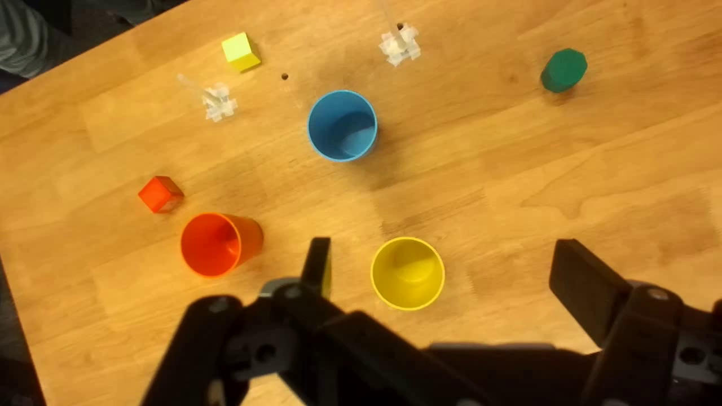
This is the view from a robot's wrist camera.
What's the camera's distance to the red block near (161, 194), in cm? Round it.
Approx. 54 cm
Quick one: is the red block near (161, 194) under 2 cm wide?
No
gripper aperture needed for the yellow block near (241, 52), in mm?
Approx. 40 mm
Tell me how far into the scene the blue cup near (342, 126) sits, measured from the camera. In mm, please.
Approx. 524 mm
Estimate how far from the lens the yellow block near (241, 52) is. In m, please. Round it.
Approx. 0.52 m
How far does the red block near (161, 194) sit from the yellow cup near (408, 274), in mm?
Approx. 337 mm
